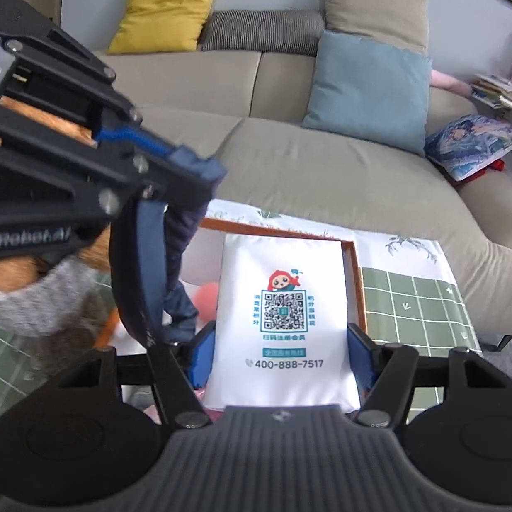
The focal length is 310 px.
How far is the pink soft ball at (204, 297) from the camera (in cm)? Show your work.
Real size: about 4.5 cm
Opposite edges: (202, 322), (206, 283)
Size in pixels = sqrt((206 - 202)^2 + (322 - 283)^2) = 39 px
Depth = focal length * real size / size in pixels = 310 * 4.5 / 39 = 35.8 cm
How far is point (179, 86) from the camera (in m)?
1.049
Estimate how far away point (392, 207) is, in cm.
65.5
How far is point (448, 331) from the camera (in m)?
0.403
